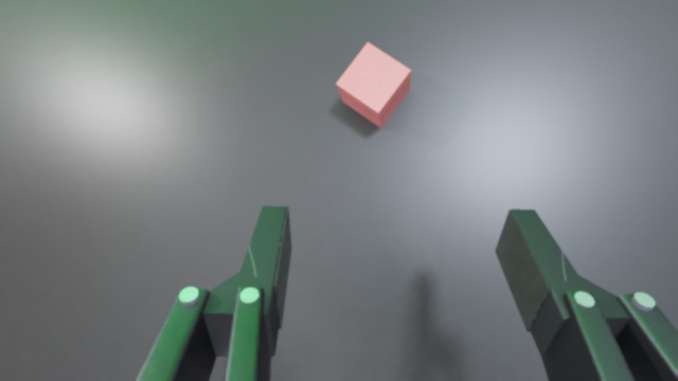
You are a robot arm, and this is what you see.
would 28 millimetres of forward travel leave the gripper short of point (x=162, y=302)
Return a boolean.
true
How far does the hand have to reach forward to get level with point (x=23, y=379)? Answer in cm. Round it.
3 centimetres
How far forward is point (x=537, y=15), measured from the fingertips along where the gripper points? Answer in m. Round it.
0.15 metres
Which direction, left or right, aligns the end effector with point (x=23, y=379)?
left
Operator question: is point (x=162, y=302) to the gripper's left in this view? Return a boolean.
true
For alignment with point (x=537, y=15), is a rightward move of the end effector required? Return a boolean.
true
